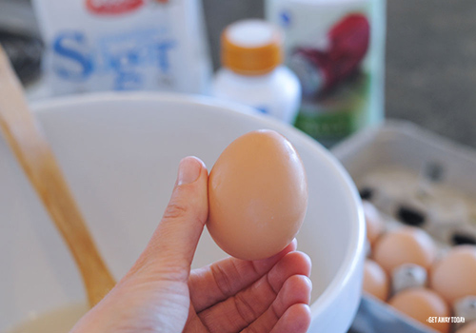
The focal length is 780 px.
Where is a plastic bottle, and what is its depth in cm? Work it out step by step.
Position in the image: (257, 70)
Endpoints: (231, 24), (286, 122)
Span in pixels = √((286 − 231)² + (122 − 24)²) = 112 px
True span ≈ 8.4 cm
Depth = focal length × true span ÷ span in pixels = 780 × 8.4 ÷ 112 = 58.5 cm
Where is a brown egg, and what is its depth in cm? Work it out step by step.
Position in the image: (256, 195)
Endpoints: (245, 259), (268, 130)
Span in pixels = √((268 − 245)² + (259 − 130)²) = 131 px
True span ≈ 5.9 cm
Depth = focal length × true span ÷ span in pixels = 780 × 5.9 ÷ 131 = 35.1 cm
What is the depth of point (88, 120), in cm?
50.4
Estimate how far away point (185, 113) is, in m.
0.494
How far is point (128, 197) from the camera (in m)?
0.516
